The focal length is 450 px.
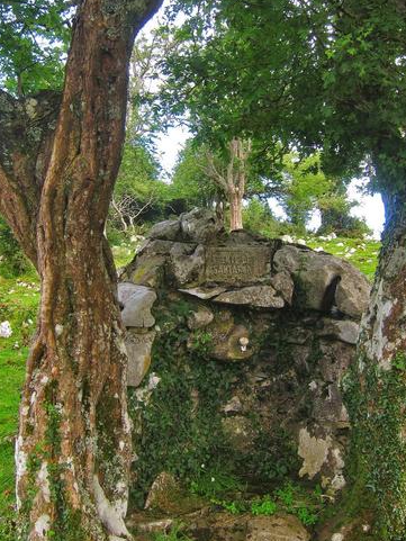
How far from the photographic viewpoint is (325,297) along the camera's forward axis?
750cm

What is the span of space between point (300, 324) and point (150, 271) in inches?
107

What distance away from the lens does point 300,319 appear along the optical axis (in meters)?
7.70

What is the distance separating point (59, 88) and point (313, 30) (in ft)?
12.9

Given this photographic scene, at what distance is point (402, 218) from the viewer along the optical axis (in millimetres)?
5760

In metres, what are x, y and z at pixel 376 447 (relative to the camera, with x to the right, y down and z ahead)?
(2.11, 2.14, 5.48)

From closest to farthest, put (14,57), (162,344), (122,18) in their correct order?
(122,18) < (14,57) < (162,344)

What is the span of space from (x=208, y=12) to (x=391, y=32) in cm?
268

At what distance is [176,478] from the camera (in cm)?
683

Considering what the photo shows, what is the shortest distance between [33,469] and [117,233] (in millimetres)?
17909

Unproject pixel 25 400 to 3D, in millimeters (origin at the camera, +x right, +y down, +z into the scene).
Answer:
(-1743, 1281, 4575)

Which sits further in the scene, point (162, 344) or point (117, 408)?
point (162, 344)

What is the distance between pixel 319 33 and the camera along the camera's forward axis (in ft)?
16.3

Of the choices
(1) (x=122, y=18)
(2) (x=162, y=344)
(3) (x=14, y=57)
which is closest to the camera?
(1) (x=122, y=18)

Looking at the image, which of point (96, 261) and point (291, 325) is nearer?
point (96, 261)

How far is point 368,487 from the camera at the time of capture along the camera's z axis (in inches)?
216

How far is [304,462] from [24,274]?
496 inches

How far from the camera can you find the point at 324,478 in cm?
679

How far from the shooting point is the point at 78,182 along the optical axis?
4.73 metres

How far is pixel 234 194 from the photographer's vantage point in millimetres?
18746

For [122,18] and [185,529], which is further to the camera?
[185,529]

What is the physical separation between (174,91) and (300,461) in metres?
6.00

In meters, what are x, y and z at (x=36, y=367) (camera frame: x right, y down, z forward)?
(-1.68, 0.98, 4.69)
